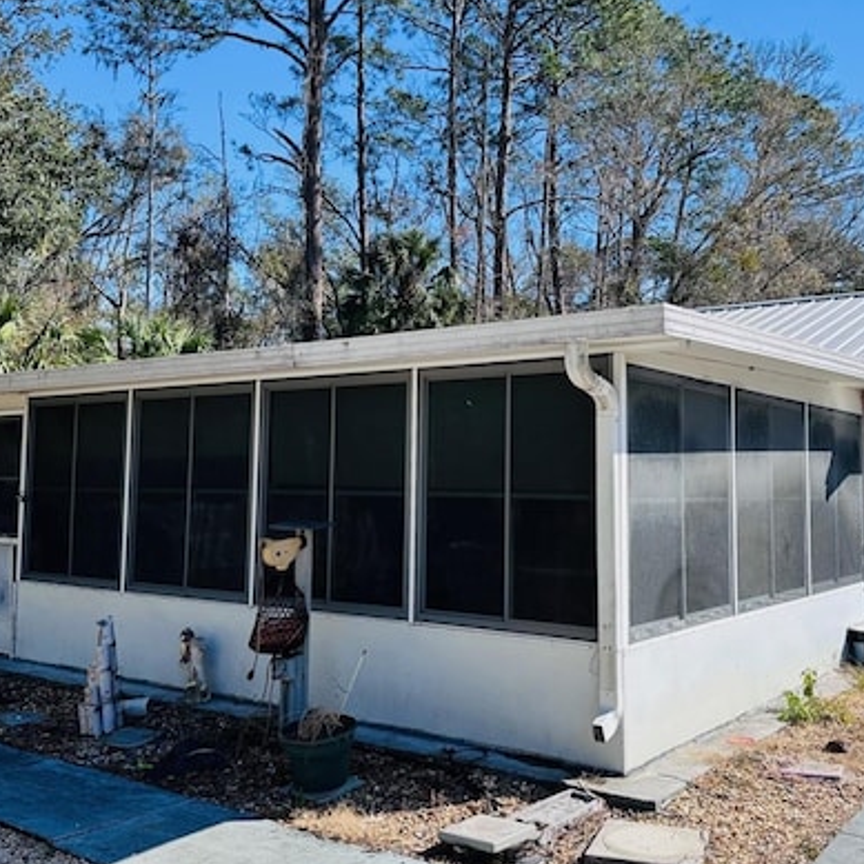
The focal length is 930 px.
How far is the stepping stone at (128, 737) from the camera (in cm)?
569.1
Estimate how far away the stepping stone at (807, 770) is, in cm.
502.0
